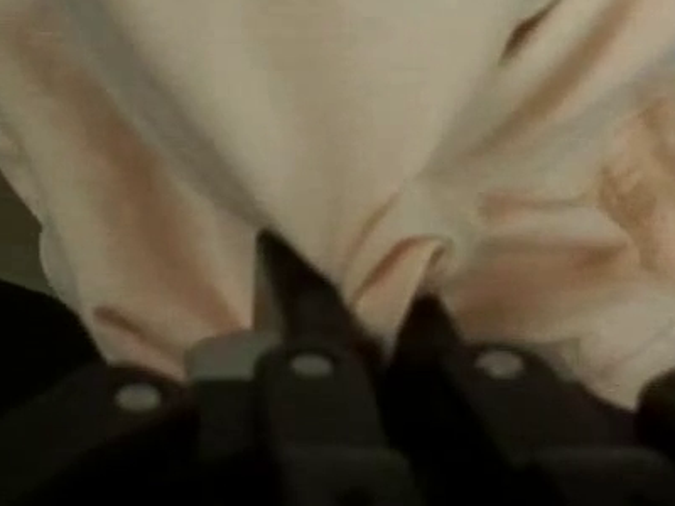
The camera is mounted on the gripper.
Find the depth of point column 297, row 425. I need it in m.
0.118 meters

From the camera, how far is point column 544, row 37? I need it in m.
0.158 meters

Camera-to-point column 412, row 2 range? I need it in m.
0.148 meters

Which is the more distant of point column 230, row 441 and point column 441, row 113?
point column 441, row 113

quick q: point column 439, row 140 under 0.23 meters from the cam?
yes

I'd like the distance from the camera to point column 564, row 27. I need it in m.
0.158 meters

